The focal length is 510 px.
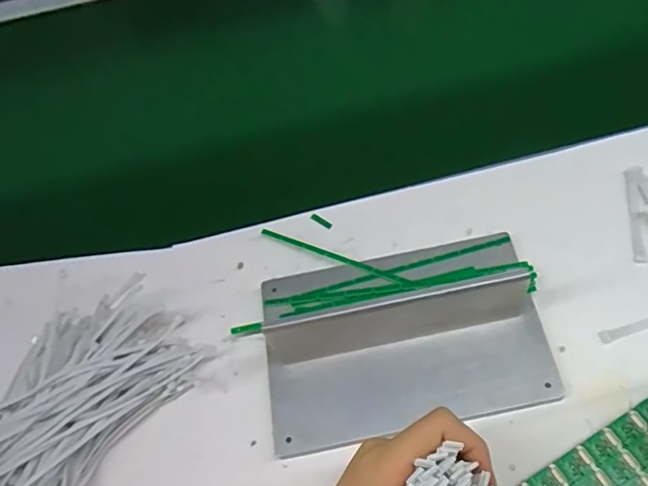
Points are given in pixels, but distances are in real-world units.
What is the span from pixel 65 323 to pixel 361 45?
23.69 inches

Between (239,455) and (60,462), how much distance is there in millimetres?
113

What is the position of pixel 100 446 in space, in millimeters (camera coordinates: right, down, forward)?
(-149, 140, 355)

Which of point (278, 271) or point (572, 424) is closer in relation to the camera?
point (572, 424)

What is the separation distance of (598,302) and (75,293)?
0.403 metres

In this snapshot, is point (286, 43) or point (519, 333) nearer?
point (519, 333)

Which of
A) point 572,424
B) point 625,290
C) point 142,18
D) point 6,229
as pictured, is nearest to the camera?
point 572,424

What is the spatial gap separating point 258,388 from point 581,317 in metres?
0.244

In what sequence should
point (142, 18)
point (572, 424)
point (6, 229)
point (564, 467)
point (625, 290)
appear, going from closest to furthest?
point (564, 467), point (572, 424), point (625, 290), point (142, 18), point (6, 229)

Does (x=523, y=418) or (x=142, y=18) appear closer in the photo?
(x=523, y=418)

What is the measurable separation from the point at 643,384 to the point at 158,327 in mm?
356

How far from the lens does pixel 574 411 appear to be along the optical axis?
31.6 cm

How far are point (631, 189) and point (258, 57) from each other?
0.568 metres

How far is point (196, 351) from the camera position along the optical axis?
390 millimetres

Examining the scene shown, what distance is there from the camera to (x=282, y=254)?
0.434 m

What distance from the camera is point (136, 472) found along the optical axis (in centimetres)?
35.0

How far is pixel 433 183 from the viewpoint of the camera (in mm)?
437

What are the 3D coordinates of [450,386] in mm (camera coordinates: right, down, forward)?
(88, 100, 333)

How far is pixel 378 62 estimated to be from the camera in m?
0.866

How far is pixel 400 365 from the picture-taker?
0.341m

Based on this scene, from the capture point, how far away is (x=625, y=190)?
40.5cm

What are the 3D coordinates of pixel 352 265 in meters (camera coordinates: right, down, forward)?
(0.025, 0.021, 0.406)

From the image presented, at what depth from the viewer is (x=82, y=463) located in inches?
13.70
